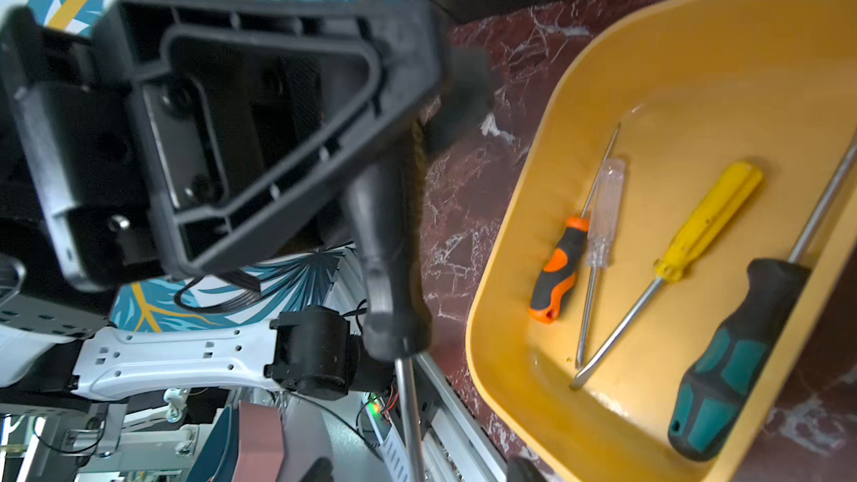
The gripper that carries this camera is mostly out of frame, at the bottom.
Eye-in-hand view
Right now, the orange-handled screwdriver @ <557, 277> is 20.1 cm from the gripper tips.
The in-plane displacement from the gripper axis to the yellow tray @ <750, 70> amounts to 18.9 cm right and 9.8 cm up.
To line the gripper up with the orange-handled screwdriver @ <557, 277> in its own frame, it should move 10.3 cm right and 2.7 cm down.
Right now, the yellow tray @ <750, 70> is 27.0 cm from the gripper tips.
